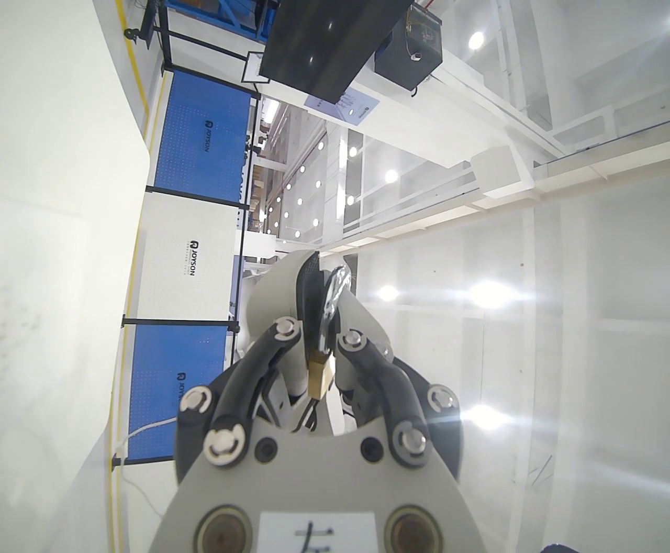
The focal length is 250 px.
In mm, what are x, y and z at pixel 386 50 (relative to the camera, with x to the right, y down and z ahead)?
(604, -2235, 2357)

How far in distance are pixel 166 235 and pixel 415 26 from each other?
10.899 ft

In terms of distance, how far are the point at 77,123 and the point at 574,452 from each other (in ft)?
18.729

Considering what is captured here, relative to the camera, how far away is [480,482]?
14.661ft

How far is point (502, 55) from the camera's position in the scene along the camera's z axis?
13.167ft

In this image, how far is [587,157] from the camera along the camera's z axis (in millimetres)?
2985

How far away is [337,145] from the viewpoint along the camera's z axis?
808.8 centimetres

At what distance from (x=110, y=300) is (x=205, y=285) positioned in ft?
8.844

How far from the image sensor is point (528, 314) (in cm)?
401.3

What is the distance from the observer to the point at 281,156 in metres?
10.256

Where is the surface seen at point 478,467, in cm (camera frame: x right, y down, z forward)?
(292.7, 364.6, 452.2)

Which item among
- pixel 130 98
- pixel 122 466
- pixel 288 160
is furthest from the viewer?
pixel 288 160

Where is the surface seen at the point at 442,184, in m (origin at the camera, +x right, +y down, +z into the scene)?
(2.498, -1.979, 5.292)

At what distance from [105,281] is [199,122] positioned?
10.726 feet

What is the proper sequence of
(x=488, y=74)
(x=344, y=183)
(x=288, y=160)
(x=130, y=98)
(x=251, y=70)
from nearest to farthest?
(x=130, y=98), (x=251, y=70), (x=488, y=74), (x=344, y=183), (x=288, y=160)

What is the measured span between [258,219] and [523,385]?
9.657m

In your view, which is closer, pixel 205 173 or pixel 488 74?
pixel 205 173

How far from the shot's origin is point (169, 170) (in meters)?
2.770

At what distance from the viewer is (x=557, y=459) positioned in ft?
11.413

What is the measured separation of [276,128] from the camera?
954.6 centimetres

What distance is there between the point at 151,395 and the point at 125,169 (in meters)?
3.226

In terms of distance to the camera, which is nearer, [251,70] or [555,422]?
[251,70]

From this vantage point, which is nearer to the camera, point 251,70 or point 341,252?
point 251,70
